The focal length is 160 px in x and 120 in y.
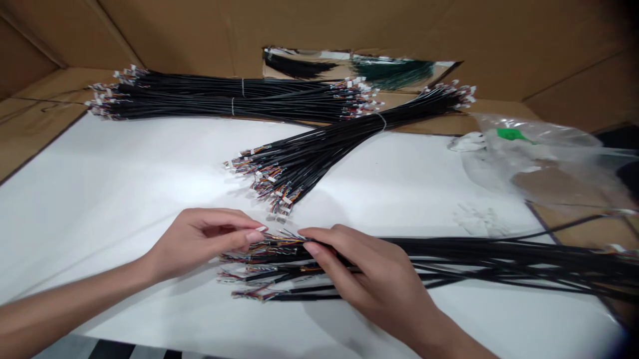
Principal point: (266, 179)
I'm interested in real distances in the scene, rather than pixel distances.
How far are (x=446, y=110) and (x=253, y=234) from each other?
1.695ft

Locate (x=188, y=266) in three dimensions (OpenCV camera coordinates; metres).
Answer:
(-0.067, 0.100, 0.136)

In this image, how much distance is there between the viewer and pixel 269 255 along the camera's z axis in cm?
19.5

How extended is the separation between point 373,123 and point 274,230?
11.49 inches

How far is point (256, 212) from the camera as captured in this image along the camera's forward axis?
9.20 inches

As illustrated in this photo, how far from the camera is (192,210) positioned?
0.149 m

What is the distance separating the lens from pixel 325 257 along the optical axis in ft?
0.458

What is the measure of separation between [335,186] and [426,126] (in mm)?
290

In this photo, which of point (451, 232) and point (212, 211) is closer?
point (212, 211)

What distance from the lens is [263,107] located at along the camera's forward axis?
0.314m

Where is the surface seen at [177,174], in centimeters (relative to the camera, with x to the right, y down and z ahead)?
(-14.5, -0.9, 25.8)

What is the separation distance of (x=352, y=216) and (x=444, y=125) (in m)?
0.355

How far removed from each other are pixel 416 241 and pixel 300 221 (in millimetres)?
161

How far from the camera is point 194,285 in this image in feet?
0.598

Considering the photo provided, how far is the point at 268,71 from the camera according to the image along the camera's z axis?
421 mm

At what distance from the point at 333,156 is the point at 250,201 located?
0.546 feet

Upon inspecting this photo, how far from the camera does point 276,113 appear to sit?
31.8 cm

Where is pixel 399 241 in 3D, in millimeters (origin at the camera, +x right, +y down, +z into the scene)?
(184, 114, 217)

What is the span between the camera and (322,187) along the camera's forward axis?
0.841 ft
